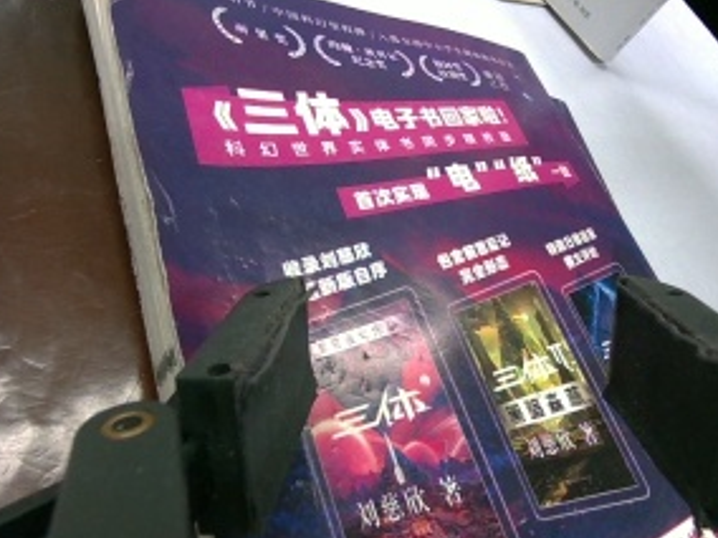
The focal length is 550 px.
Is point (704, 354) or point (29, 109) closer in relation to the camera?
point (704, 354)

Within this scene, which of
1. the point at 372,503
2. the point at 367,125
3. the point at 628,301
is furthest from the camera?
the point at 367,125

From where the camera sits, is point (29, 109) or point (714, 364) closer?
point (714, 364)

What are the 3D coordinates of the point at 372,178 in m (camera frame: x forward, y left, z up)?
(0.162, -0.005, 0.027)

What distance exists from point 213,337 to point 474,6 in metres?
0.28

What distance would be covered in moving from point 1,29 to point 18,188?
5.2cm

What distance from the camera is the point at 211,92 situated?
149mm

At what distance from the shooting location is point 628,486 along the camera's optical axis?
0.452ft

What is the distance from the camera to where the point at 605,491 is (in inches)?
5.28

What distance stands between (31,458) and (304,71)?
0.12 meters

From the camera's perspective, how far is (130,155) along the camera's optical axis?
128mm

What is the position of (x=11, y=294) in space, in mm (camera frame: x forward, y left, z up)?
(121, 72, -5)

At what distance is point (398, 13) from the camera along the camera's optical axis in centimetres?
25.8

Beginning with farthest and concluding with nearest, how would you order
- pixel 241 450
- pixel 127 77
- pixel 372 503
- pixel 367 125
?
pixel 367 125 → pixel 127 77 → pixel 372 503 → pixel 241 450

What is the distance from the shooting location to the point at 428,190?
0.17m

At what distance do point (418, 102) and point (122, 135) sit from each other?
10.0 cm

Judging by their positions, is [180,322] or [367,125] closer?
[180,322]

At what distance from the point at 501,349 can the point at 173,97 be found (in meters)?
0.11

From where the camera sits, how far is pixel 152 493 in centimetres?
5.5

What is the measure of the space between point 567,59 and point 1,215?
29.8 cm

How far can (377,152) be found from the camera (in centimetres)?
16.8

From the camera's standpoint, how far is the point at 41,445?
109 mm

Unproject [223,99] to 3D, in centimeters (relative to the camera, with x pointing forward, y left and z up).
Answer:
(15.0, 3.5, 4.5)
